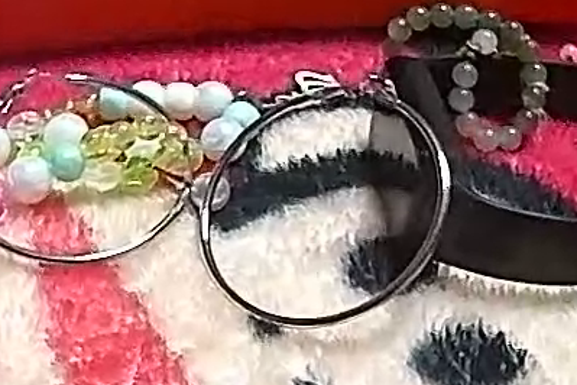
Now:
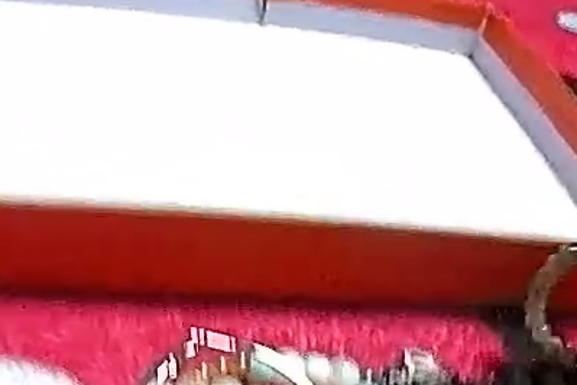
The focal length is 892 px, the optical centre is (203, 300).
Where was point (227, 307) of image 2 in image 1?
[100, 54]
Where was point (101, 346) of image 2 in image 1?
out of view
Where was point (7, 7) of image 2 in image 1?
out of view
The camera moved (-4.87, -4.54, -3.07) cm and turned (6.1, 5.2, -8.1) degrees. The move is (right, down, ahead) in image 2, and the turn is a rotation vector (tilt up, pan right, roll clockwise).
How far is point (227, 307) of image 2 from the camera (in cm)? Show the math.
In image 1: (100, 54)
Lens distortion: too large to triangulate
Estimated depth: about 25.4 cm
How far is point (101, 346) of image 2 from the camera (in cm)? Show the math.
In image 1: out of view, so can't triangulate
Estimated depth: about 23.3 cm
